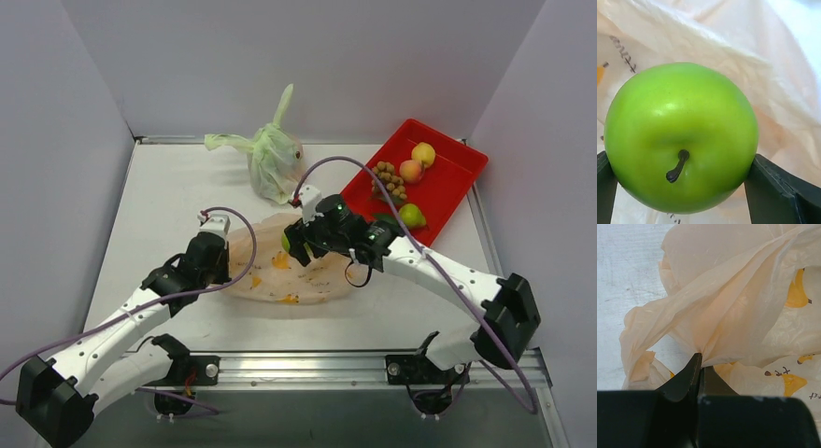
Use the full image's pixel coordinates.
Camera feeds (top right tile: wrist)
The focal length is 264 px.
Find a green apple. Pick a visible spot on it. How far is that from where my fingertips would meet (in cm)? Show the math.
Where the fingertips would meet: at (676, 154), depth: about 14.9 cm
Green apple: at (682, 137), depth: about 10.9 cm
Forward = object depth - fingertip depth = 10.9 - 14.9 = -4.0 cm
Right of the fingertips: about 0.3 cm
Down from the fingertips: about -1.2 cm
Total distance = sqrt(forward^2 + right^2 + down^2) = sqrt((-4.0)^2 + 0.3^2 + (-1.2)^2) = 4.2 cm
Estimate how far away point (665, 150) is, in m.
0.112
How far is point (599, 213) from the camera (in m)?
0.114
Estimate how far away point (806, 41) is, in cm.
31.5
